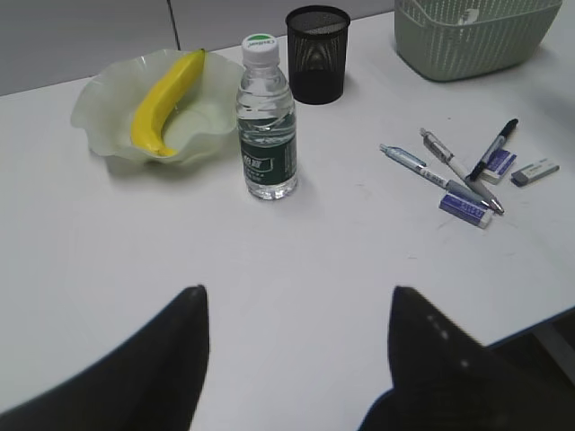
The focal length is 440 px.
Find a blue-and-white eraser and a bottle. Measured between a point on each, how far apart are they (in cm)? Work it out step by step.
Blue-and-white eraser: pixel (455, 206), depth ~ 45.7 cm
Bottle: pixel (266, 107), depth ~ 40.0 cm
Gap across the image ~ 21.3 cm
Depth gap = 45.7 - 40.0 = 5.7 cm
Straight-line distance = sqrt(gap across the image**2 + depth gap**2) = sqrt(21.3**2 + 5.7**2) = 22.0 cm
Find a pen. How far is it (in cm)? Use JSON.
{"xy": [432, 143], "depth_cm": 52.8}
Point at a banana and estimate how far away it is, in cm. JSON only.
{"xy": [153, 112], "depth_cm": 54.1}
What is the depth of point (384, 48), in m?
0.697
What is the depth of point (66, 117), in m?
0.599
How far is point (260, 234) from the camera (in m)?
0.453
